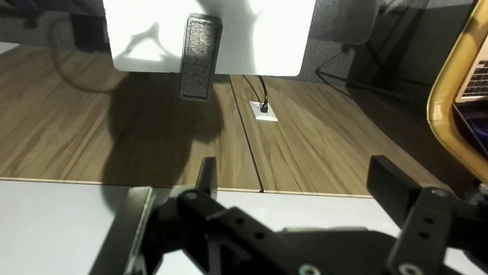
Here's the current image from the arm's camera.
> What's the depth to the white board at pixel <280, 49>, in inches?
17.7in
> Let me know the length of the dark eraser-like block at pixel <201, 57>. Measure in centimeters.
12.6cm
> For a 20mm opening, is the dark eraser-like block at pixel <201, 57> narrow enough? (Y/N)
N
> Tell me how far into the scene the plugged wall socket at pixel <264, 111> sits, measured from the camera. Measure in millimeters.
1013mm
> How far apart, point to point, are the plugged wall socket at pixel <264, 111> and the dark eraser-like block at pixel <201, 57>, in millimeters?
608mm
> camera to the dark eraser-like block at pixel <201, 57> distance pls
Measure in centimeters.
42.0cm
